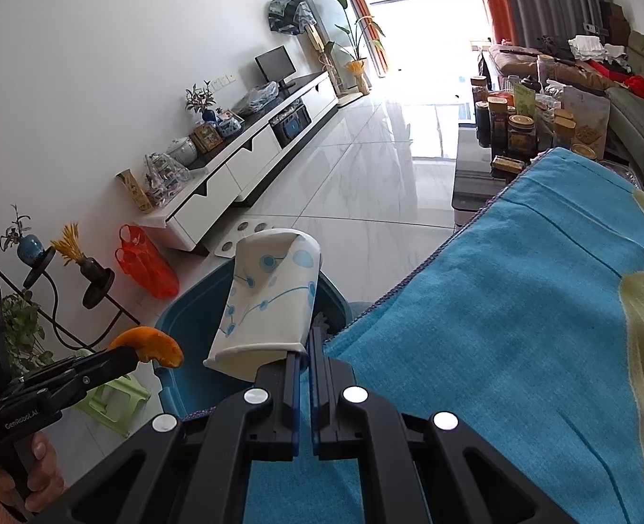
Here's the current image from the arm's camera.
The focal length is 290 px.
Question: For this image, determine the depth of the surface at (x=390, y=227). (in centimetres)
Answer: Looks like 125.0 cm.

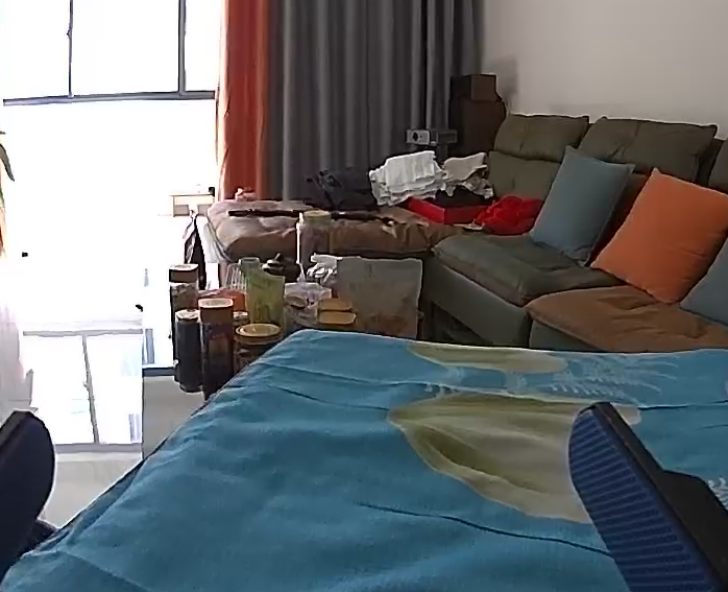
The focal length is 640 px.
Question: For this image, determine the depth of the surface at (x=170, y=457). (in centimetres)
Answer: Looks like 34.8 cm.

